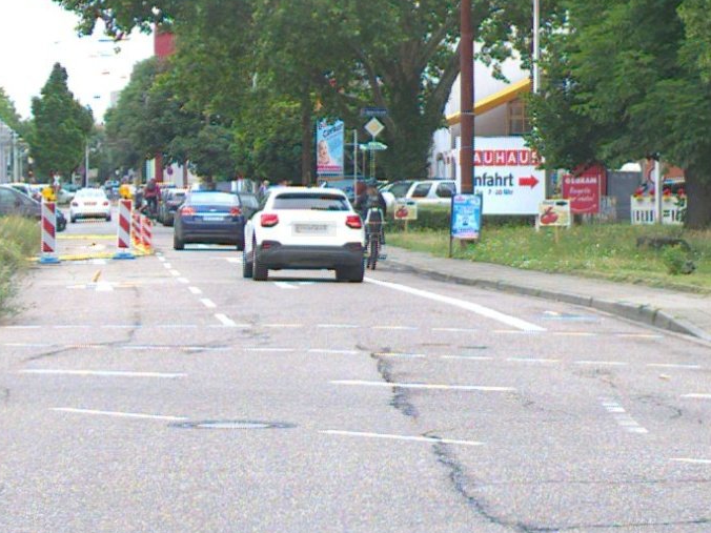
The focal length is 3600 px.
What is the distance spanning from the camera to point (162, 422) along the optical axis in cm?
2339

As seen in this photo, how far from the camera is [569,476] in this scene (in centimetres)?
1909

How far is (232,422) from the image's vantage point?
76.8ft

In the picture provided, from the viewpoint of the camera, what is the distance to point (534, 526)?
16308mm

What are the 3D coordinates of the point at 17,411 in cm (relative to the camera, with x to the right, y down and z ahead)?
(-229, 98, 2444)

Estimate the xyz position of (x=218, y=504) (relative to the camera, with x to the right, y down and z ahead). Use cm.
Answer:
(-67, 115, 1754)

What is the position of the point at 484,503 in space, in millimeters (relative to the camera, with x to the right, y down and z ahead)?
(630, 1148, 17579)

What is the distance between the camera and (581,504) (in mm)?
17489

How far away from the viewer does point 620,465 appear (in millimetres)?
19850

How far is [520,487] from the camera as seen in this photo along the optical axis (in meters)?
18.5

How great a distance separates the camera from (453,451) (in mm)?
20870

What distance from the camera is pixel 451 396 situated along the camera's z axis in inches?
1054
